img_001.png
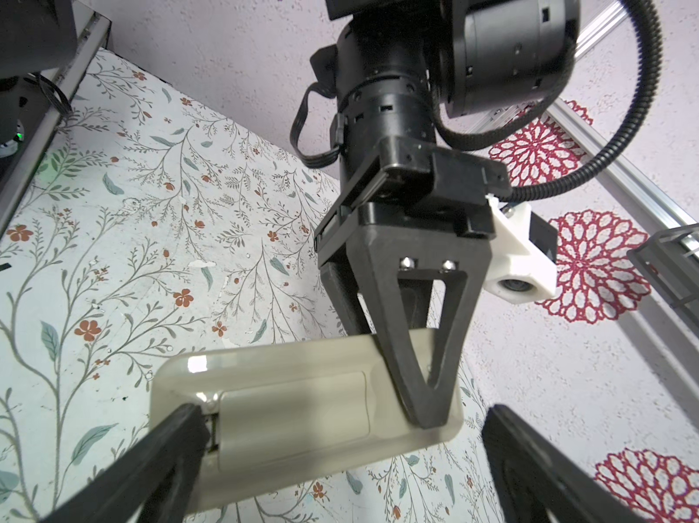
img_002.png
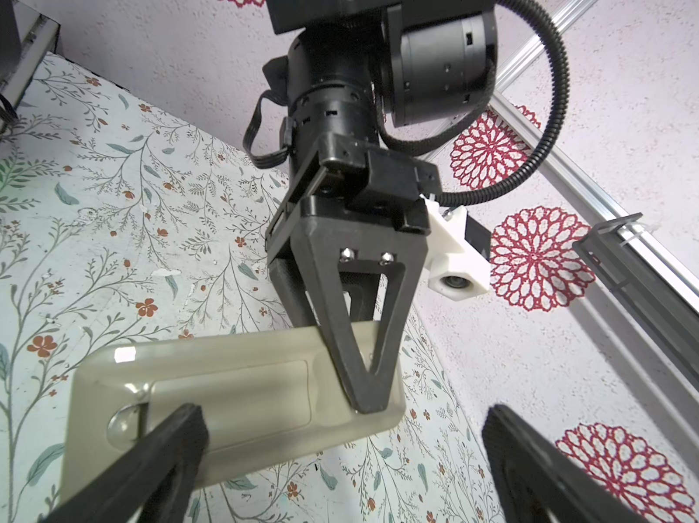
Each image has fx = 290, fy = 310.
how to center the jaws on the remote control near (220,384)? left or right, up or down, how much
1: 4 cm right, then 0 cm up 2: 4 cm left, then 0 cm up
2: 4 cm left, then 0 cm up
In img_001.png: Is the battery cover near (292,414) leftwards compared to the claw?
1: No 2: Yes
2: Yes
